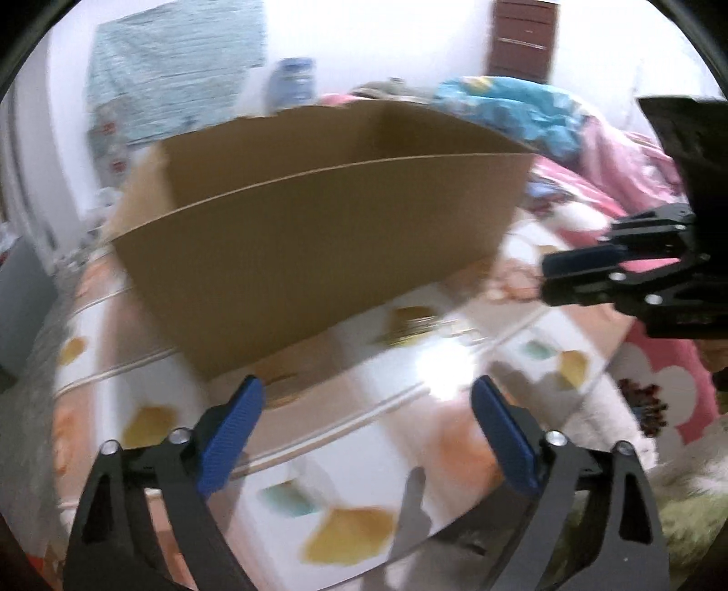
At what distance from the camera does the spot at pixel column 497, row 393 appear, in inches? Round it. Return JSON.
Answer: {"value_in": 4}
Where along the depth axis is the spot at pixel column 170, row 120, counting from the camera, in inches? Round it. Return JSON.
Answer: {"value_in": 49}
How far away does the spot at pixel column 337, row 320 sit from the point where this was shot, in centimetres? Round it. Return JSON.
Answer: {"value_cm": 18}
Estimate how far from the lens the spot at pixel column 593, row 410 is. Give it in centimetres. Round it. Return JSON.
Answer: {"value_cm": 15}
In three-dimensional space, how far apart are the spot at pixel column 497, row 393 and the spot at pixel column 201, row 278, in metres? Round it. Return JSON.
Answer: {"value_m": 0.13}
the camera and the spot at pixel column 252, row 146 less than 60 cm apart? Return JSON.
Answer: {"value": true}
